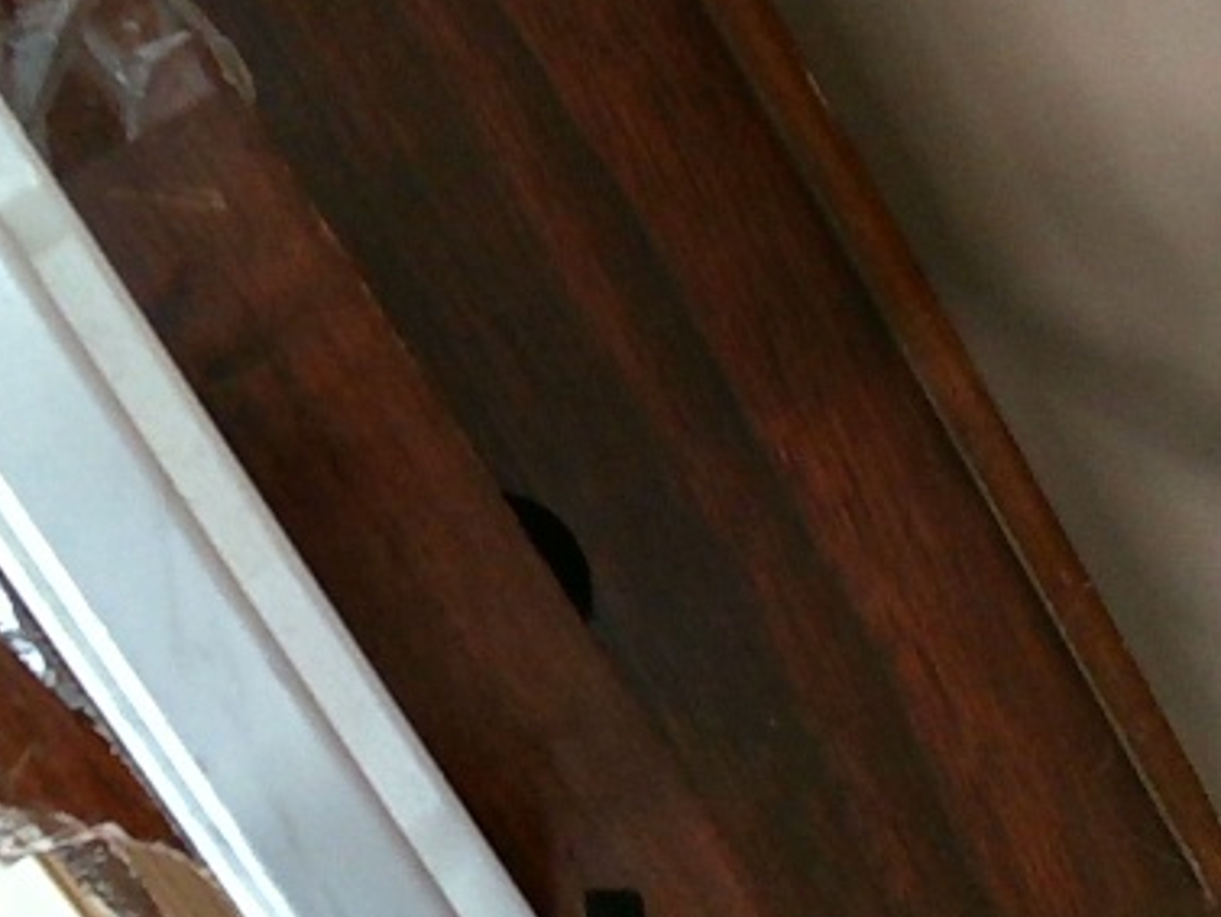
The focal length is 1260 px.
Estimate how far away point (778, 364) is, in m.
0.27
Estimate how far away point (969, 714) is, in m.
0.29
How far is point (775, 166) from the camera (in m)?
0.26
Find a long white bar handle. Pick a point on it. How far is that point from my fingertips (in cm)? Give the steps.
Where the fingertips would meet: at (463, 893), depth ~ 16.3 cm
Long white bar handle: at (131, 558), depth ~ 12.9 cm
Ahead = object depth - fingertip depth = 12.9 - 16.3 = -3.4 cm
Right of the fingertips ~ -3.2 cm
Down from the fingertips ~ -4.5 cm
Total distance = sqrt(ahead**2 + right**2 + down**2) = sqrt((-3.4)**2 + (-3.2)**2 + (-4.5)**2) = 6.5 cm
